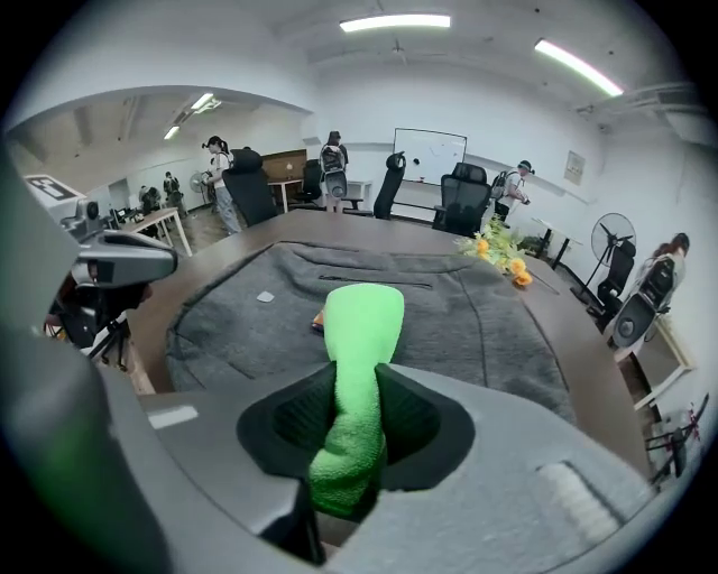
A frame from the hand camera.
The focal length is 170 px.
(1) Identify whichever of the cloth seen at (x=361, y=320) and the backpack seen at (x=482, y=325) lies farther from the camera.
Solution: The backpack.
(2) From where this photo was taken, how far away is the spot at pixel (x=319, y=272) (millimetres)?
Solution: 270 mm.
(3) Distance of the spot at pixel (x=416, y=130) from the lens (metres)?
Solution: 2.143 m.
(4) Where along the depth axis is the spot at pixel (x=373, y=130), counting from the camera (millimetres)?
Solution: 2467 mm.
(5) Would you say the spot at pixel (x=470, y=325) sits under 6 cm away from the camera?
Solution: No.
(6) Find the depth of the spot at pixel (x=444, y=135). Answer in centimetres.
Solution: 203.3 cm.
